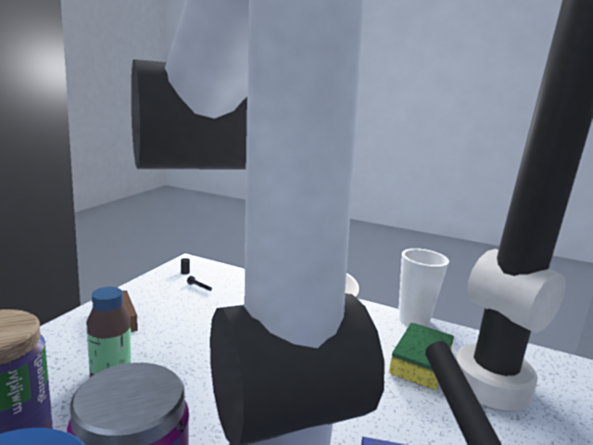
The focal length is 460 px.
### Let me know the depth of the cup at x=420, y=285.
0.637 m.

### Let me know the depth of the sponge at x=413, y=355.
0.542 m.

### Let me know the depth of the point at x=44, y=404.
0.384 m.

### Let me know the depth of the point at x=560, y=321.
2.424 m.

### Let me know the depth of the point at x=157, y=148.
0.356 m.

